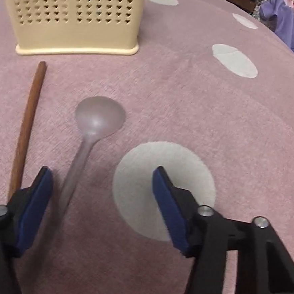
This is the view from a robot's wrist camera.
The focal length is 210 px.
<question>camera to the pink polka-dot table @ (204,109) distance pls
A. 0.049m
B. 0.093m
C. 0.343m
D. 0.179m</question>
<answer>D. 0.179m</answer>
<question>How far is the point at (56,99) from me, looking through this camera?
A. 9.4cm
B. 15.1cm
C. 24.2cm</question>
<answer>B. 15.1cm</answer>
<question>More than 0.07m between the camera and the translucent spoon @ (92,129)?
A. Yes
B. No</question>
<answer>A. Yes</answer>
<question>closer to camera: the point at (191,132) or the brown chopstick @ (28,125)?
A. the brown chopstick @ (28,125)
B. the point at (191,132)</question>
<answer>A. the brown chopstick @ (28,125)</answer>
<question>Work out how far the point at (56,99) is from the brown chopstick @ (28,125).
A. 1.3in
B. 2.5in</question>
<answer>A. 1.3in</answer>
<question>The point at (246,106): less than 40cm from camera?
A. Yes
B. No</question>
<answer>A. Yes</answer>
